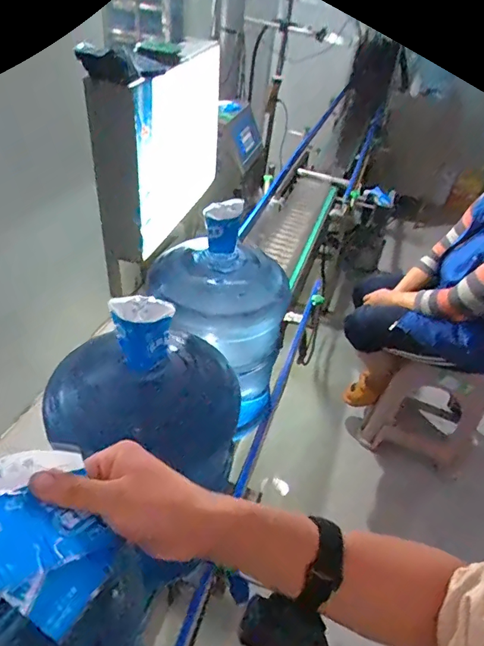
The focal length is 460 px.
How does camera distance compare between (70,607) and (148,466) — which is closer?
(70,607)

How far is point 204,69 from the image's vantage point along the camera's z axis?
5.621 ft

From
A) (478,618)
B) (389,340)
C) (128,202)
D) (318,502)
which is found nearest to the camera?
(478,618)

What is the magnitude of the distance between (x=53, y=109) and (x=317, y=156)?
5.800ft

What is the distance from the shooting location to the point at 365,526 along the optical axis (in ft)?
6.678

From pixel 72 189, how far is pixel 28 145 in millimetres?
158

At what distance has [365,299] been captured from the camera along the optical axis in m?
1.715

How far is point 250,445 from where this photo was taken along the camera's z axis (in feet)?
3.267

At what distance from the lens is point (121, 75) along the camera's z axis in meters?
1.159

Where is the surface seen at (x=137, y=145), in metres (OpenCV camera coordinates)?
(-0.283, -0.478, 1.241)

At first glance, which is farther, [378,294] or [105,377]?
[378,294]

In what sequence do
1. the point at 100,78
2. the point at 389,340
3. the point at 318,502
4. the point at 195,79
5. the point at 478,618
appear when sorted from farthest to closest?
1. the point at 318,502
2. the point at 195,79
3. the point at 389,340
4. the point at 100,78
5. the point at 478,618

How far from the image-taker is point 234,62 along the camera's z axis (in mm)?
2557

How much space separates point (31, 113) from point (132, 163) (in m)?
0.298

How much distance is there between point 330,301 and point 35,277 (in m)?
1.514

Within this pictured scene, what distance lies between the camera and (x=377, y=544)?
1.234ft

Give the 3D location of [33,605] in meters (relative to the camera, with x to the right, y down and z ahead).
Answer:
(-0.125, 0.170, 0.277)

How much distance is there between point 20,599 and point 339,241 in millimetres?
2159

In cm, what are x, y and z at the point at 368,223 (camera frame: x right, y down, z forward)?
(57.3, -45.0, 208.0)

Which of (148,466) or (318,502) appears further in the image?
(318,502)

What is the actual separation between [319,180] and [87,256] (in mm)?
1133

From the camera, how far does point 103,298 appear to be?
5.123ft

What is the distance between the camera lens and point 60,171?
1.327m
